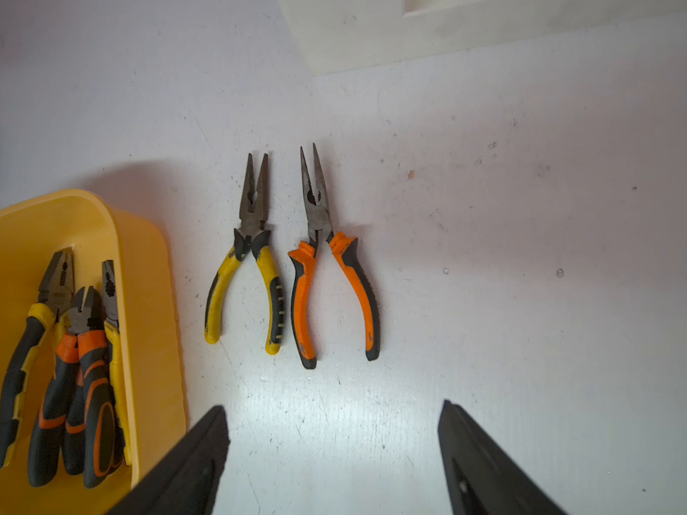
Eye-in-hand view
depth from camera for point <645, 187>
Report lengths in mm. 206 millimeters
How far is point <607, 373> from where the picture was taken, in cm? 20.5 centimeters
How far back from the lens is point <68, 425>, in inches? 10.7 inches
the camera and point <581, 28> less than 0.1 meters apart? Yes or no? no
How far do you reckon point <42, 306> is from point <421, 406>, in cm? 35.9 centimeters
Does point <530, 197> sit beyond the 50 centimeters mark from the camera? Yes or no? no
